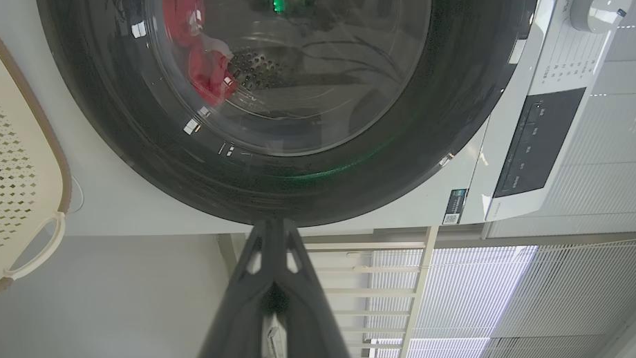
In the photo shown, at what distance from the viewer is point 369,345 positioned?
1923 mm

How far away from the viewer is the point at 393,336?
1.930m

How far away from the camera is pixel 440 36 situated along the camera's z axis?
0.352m

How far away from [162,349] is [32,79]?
0.876 m

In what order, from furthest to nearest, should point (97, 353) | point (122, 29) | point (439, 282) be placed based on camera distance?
point (439, 282)
point (97, 353)
point (122, 29)

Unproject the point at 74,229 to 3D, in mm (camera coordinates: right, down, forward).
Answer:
(-398, 84, 502)

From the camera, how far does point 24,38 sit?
33.8 cm

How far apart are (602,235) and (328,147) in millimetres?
1731

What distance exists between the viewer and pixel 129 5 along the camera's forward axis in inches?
12.73

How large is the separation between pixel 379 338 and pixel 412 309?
0.295 m

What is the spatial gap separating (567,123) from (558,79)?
0.234ft

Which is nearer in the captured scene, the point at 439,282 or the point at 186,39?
the point at 186,39

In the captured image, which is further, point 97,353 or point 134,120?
point 97,353

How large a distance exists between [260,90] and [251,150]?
0.089 m

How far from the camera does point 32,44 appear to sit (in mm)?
342

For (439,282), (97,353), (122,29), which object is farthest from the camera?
(439,282)

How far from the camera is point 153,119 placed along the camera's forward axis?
0.371 meters

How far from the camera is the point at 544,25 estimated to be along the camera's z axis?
0.369 m

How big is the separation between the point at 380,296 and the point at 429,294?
0.261 meters

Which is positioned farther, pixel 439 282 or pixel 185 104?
pixel 439 282

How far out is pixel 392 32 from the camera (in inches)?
15.10

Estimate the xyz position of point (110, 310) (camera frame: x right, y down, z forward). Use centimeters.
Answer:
(-47.2, 30.4, 71.5)

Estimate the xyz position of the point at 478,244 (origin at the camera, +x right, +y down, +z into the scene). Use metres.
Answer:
(0.716, 0.296, 1.624)
